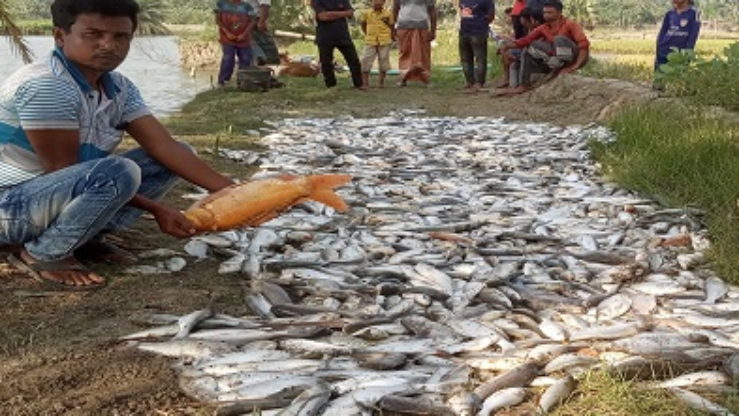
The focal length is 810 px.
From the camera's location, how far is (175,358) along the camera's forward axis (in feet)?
10.7

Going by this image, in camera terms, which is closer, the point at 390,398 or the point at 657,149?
the point at 390,398

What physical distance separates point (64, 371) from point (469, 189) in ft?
12.7

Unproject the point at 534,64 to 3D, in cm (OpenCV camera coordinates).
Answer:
(290, -251, 1392)

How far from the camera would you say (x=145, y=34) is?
13911mm

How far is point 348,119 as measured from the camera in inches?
436

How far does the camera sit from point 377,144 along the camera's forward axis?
878cm

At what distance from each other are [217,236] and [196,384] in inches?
77.9

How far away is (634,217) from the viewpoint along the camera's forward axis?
5289 mm

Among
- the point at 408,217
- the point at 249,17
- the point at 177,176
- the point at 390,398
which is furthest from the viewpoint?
the point at 249,17

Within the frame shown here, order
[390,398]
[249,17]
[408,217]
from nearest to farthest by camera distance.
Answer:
1. [390,398]
2. [408,217]
3. [249,17]

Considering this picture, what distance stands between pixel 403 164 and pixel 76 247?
3885mm

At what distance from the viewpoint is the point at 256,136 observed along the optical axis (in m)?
9.20

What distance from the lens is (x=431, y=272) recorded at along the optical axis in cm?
420

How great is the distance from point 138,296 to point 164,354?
796 mm

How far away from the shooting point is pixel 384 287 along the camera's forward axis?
3985mm

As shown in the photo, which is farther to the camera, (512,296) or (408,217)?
(408,217)

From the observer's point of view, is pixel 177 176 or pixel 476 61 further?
pixel 476 61

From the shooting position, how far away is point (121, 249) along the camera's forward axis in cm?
466

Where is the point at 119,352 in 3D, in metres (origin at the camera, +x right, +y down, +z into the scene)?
(-0.96, 0.56, 3.30)

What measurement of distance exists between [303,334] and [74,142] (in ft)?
4.95

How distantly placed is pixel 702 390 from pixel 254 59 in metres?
13.7

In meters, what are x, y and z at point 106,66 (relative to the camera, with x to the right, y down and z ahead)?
(-1.26, -0.68, 4.05)
